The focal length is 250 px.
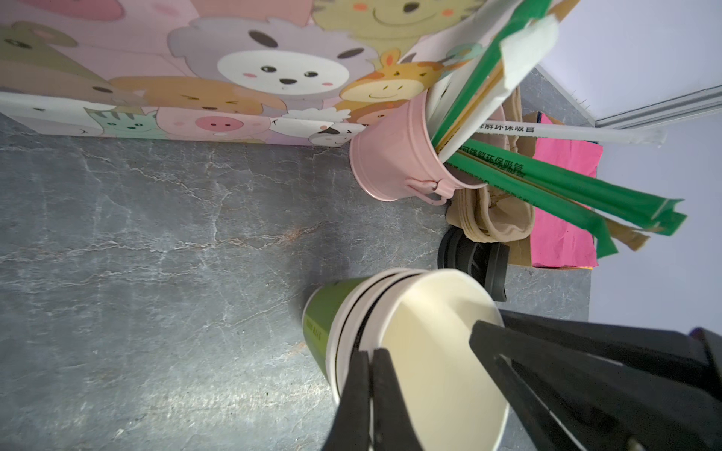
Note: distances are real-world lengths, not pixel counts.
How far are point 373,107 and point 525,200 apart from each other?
123mm

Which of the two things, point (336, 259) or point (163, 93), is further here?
point (336, 259)

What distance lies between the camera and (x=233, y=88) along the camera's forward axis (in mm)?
111

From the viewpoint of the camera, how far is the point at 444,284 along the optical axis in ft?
0.412

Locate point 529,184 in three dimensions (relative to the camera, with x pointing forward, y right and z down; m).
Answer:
(0.179, 0.117, -0.025)

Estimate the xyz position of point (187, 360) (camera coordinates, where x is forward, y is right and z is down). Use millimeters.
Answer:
(195, -137, 100)

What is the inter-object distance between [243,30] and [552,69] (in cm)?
64.2

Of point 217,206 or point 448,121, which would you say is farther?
point 217,206

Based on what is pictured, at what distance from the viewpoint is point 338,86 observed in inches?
4.72

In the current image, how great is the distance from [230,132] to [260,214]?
0.068m

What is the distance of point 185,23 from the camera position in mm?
69

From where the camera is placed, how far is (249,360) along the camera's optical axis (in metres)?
0.217

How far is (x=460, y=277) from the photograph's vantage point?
12.0cm

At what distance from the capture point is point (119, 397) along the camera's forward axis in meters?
0.176

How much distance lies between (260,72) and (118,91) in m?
0.069

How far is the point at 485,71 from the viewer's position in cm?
9.4

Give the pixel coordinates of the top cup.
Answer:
(433, 351)

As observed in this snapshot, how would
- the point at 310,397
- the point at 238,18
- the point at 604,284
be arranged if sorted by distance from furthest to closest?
the point at 604,284
the point at 310,397
the point at 238,18
